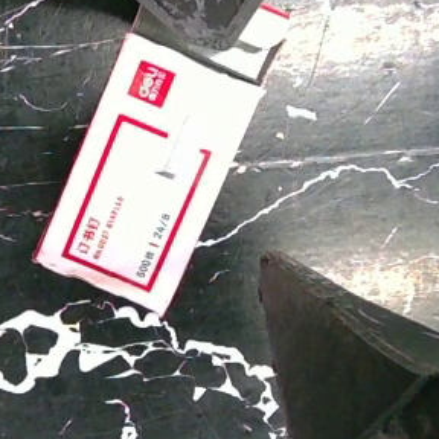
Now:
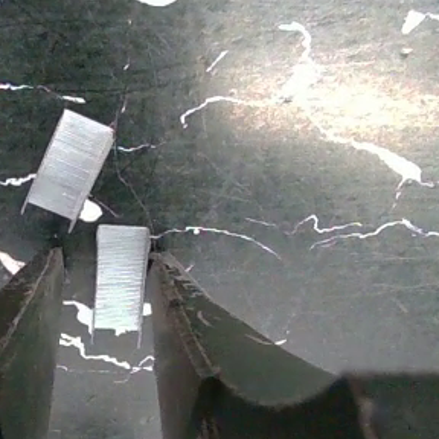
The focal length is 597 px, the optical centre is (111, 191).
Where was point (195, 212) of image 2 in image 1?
out of view
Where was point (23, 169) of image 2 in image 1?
out of view
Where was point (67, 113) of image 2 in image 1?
out of view
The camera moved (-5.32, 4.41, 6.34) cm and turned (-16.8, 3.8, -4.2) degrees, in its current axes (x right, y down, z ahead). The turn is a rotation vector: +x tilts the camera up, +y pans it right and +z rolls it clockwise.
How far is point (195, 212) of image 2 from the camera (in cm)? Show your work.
Same point in image 1: out of view, so can't triangulate
Depth by eye ≈ 14.6 cm
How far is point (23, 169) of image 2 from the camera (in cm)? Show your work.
Same point in image 1: out of view, so can't triangulate
Depth by eye ≈ 14.3 cm
